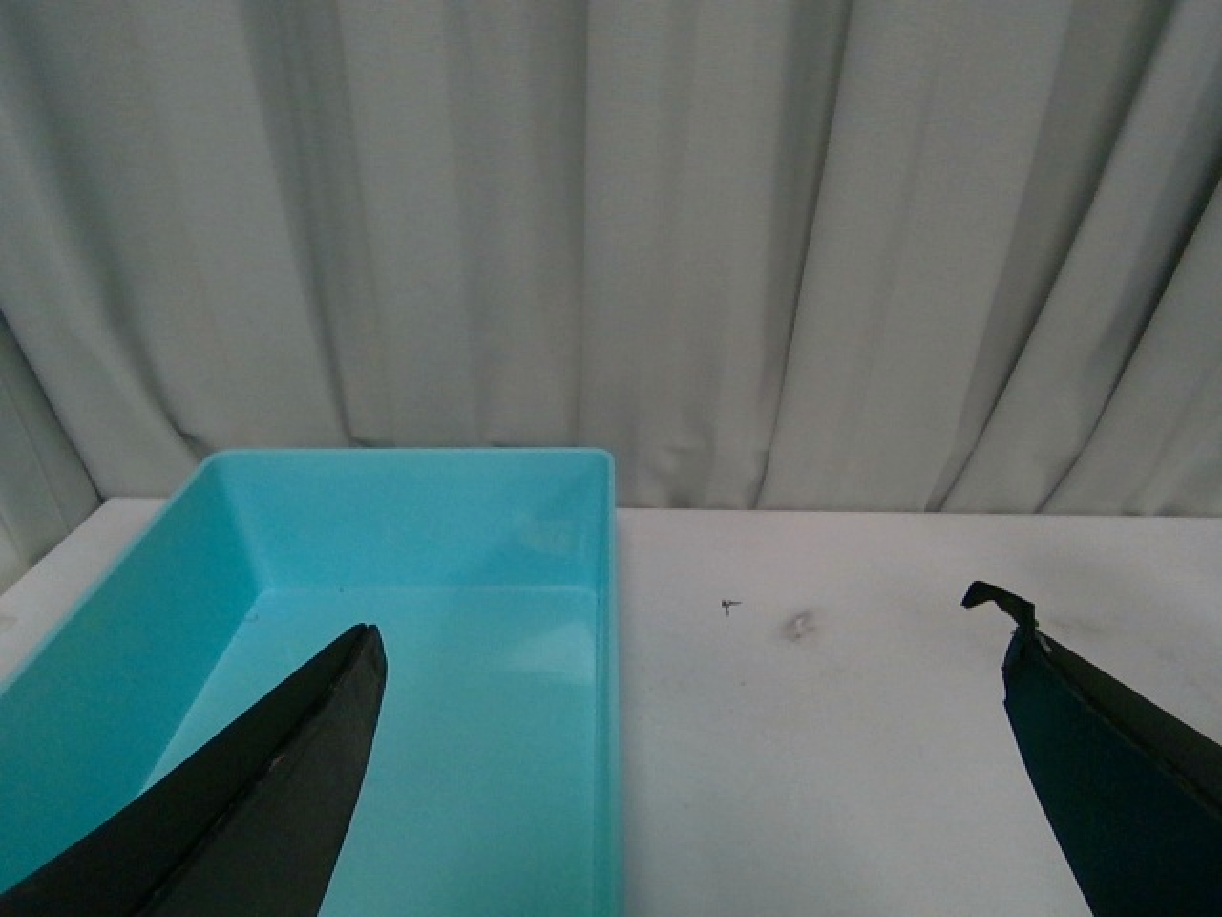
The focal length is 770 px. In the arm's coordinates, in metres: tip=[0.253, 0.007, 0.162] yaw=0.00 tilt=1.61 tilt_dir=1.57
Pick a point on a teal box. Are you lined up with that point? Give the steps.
Teal box: at (442, 633)
Going straight down, the gripper lands: below the image
Offset right in the image ≈ -0.105 m
Offset up in the image ≈ 0.284 m
Image right, in the arm's axes = (cos(yaw), sin(yaw)) = (cos(0.00), sin(0.00)) = (1.000, 0.000)
Image up, in the arm's axes = (-sin(yaw), cos(yaw)) = (0.000, 1.000)
Move = offset right * image right + offset up * image up = -0.105 * (1.000, 0.000) + 0.284 * (0.000, 1.000) = (-0.105, 0.284) m
Goal = tip + move = (0.253, 0.007) + (-0.105, 0.284) = (0.148, 0.291) m
Length of the move = sqrt((-0.105)^2 + 0.284^2) = 0.303 m
Lined up (within 0.02 m)? 0.303 >= 0.02, so no
